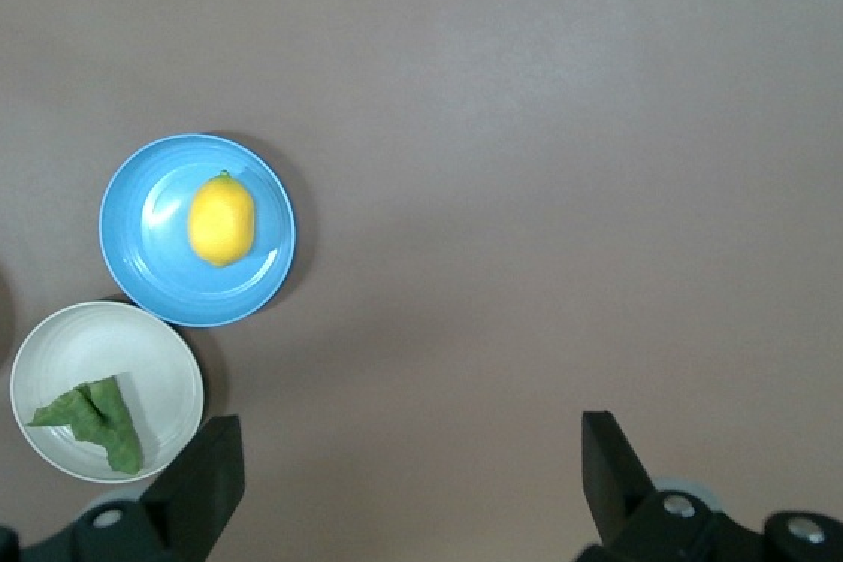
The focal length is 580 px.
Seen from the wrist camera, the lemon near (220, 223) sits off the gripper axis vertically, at 0.3 cm up.
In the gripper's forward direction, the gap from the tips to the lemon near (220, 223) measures 38.6 cm.
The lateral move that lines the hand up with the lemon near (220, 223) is 20.4 cm left.
